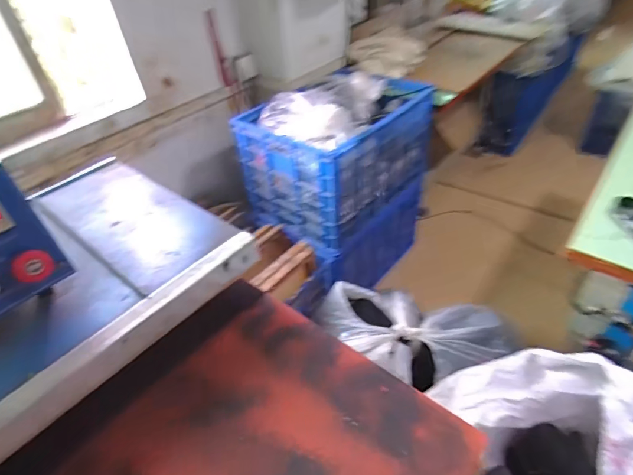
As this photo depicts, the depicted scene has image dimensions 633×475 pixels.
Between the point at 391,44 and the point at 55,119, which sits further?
the point at 391,44

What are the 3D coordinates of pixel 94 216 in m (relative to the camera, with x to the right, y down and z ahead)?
(-0.434, -0.041, 0.749)

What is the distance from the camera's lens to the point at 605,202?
91.9 cm

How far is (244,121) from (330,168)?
1.259ft

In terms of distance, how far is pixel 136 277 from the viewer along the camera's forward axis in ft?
2.01

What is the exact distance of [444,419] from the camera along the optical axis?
52.9cm

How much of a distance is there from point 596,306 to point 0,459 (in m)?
1.48

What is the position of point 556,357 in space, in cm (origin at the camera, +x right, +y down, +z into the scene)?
(60.6, 30.2, 98.0)

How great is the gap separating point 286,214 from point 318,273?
25.7 cm

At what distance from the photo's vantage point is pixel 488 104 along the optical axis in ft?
7.35

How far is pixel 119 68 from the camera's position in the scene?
47.10 inches

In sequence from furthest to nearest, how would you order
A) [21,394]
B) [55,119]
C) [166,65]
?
[166,65] → [55,119] → [21,394]

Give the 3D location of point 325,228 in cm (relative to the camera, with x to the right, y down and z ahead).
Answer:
(2.9, -3.0, 133.1)

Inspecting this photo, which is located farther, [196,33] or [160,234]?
[196,33]

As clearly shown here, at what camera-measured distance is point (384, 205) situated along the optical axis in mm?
1553

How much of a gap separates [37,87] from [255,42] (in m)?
0.73

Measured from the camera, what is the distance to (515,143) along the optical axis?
94.46 inches

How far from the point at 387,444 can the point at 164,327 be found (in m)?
0.36

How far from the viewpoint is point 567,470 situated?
1.05 meters

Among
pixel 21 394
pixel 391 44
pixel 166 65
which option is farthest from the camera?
pixel 391 44

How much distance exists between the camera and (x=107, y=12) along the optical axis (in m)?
1.11

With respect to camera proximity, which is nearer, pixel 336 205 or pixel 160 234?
pixel 160 234

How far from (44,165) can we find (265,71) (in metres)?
0.82
